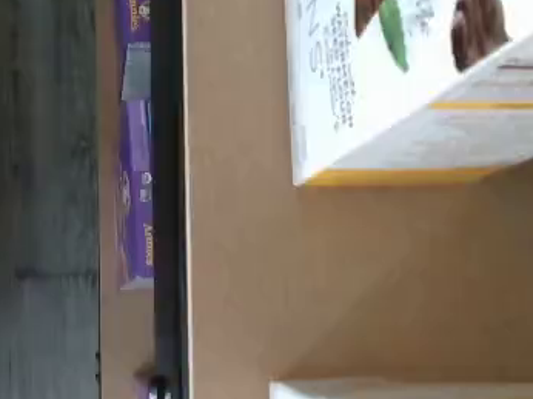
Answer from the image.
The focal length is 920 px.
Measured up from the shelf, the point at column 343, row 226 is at 0.0 inches.
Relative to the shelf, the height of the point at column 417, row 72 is 3.8 inches.
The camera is 9.7 inches above the shelf.
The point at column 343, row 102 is 2.1 inches above the shelf.
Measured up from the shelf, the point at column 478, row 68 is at 4.6 inches.
